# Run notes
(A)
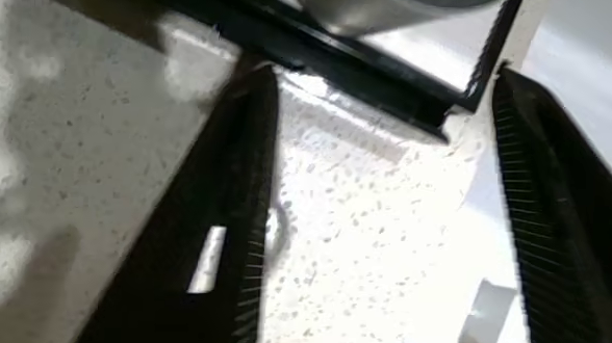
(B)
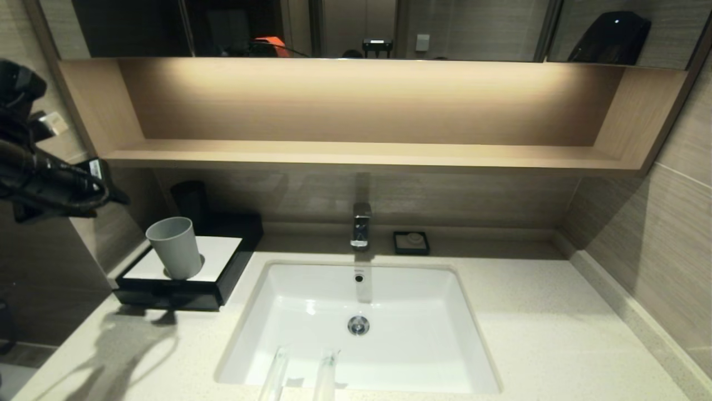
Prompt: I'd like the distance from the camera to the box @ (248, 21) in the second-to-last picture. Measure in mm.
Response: 316 millimeters.

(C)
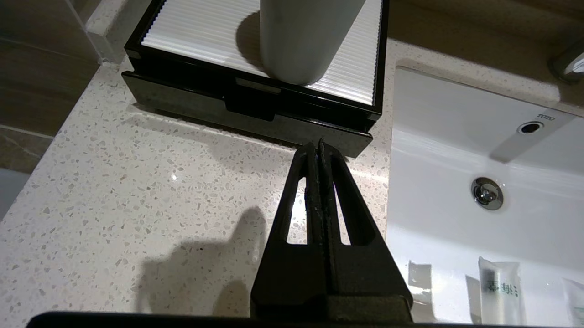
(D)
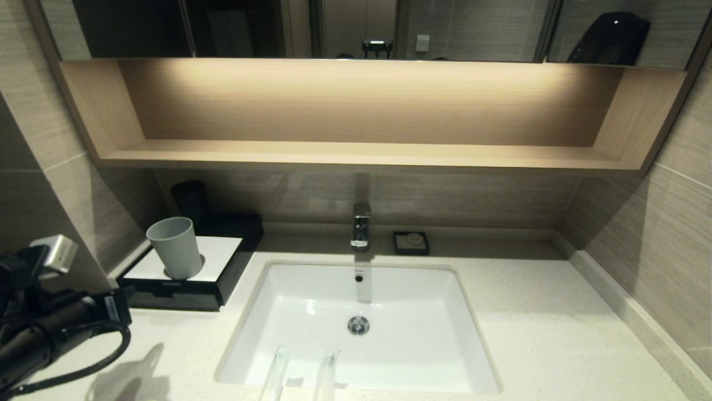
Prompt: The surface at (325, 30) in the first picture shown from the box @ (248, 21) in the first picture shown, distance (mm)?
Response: 37 millimeters.

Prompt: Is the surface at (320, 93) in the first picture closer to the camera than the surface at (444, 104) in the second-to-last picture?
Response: Yes.

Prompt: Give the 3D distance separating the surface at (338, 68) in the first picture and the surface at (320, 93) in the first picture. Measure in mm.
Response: 42 millimeters.

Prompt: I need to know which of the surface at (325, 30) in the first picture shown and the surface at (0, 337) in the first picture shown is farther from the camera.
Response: The surface at (0, 337) in the first picture shown.

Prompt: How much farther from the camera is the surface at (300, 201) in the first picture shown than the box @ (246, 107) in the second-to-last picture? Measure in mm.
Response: 134 millimeters.

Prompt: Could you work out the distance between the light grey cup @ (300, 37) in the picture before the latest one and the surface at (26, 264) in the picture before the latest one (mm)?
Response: 262 millimeters.

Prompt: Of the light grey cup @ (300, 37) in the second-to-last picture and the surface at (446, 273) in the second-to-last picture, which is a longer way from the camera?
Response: The surface at (446, 273) in the second-to-last picture.

